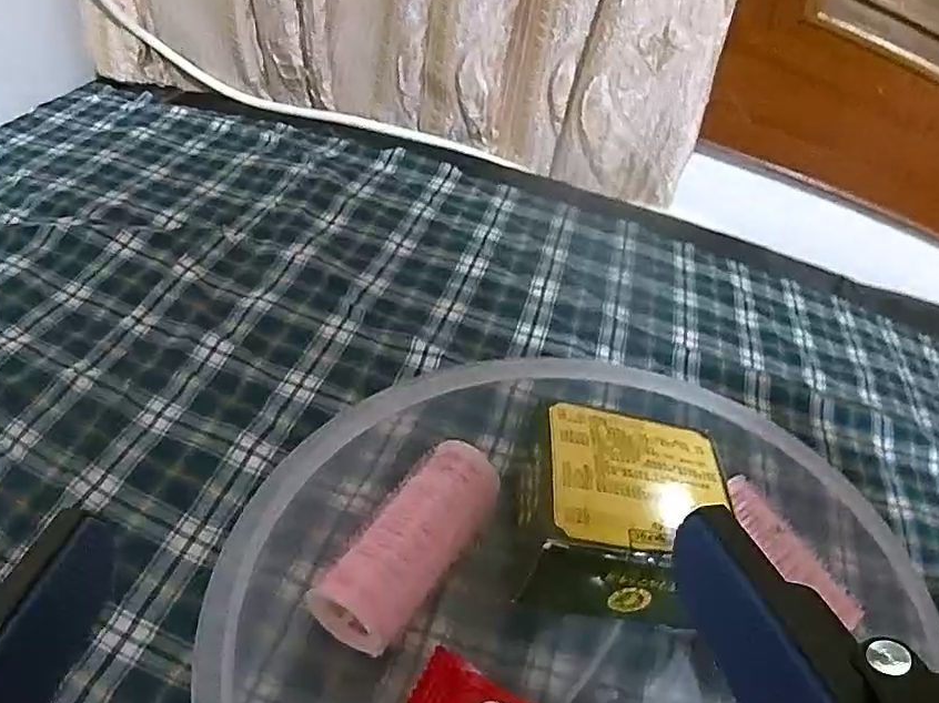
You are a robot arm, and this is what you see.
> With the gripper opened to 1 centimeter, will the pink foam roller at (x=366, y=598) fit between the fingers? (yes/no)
no
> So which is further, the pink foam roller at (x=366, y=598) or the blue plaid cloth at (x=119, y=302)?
the blue plaid cloth
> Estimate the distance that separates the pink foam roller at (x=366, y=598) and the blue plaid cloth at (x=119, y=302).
17.4 centimeters
